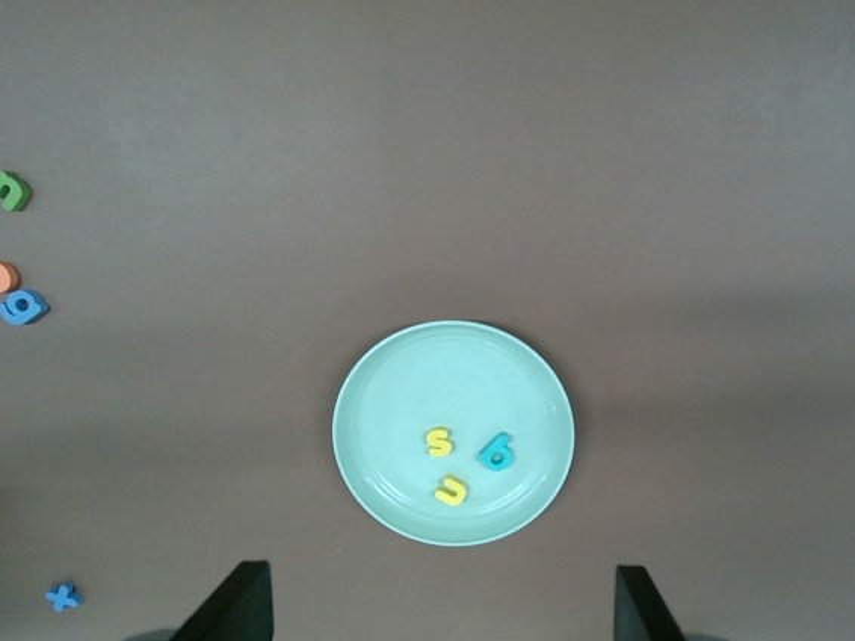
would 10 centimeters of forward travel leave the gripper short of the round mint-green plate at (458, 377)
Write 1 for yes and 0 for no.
1

